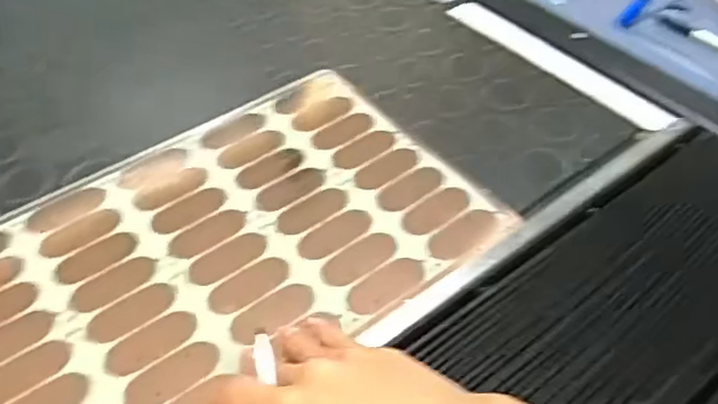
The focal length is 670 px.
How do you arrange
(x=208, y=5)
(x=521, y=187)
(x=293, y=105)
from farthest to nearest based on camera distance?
(x=208, y=5) > (x=293, y=105) > (x=521, y=187)

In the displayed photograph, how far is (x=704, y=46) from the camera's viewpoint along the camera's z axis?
23.91 inches

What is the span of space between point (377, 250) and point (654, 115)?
27.4cm

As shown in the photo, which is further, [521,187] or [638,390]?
[521,187]

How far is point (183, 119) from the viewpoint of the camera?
0.63m

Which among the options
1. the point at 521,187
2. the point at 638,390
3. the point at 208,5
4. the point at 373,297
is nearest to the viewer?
the point at 638,390

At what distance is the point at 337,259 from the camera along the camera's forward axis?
47.3cm

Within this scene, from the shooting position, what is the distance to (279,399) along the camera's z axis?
0.33 meters

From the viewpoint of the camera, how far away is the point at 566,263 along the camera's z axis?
44.4 centimetres

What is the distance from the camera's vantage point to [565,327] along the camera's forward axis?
0.41 metres

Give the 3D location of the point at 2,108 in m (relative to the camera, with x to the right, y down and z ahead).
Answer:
(-0.312, -0.083, 0.648)

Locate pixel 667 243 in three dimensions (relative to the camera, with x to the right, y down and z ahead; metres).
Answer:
(0.212, 0.029, 0.439)

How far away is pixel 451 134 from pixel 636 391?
265 mm

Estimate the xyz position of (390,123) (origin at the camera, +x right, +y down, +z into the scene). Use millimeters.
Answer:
(28, -66, 568)

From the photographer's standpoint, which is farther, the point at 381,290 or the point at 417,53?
the point at 417,53

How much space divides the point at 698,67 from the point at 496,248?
30.8 centimetres

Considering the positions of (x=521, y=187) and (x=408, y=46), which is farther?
(x=408, y=46)

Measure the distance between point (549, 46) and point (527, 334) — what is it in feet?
1.14

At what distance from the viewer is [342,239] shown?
19.08 inches

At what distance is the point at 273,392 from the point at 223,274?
6.27 inches

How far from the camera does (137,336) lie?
0.45 meters

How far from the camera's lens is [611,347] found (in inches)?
15.58

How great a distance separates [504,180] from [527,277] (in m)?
0.10
